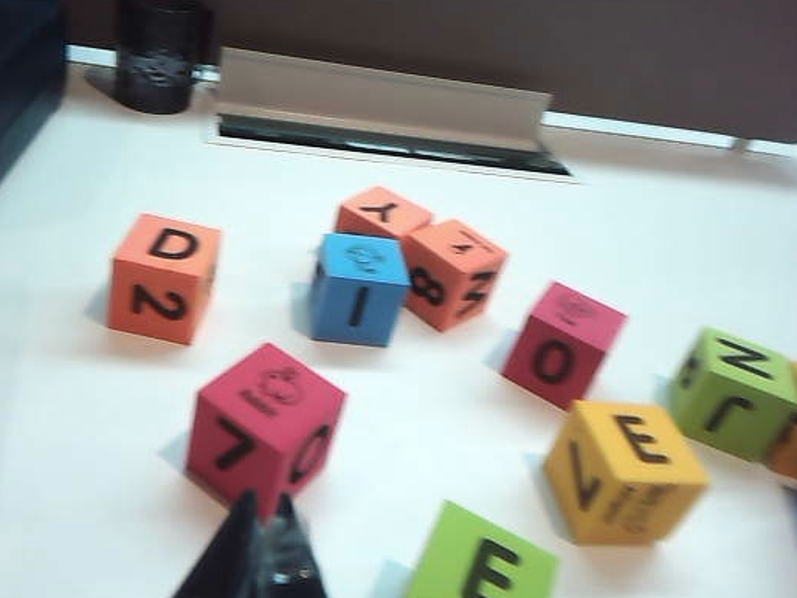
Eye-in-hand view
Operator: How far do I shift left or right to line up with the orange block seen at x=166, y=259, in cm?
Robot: left: 8.5 centimeters
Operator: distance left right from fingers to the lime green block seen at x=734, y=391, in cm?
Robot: right: 23.7 centimeters
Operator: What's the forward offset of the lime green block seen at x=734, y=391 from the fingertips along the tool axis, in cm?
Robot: about 25.1 centimeters
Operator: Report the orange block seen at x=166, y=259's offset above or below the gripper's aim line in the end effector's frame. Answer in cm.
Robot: down: 12.0 centimeters
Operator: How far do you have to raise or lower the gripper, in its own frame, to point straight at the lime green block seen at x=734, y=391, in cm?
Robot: down: 19.4 centimeters
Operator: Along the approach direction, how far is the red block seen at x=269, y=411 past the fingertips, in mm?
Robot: about 170 millimeters
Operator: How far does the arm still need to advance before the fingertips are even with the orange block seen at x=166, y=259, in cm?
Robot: about 27.0 centimeters
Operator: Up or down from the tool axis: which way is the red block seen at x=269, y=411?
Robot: down
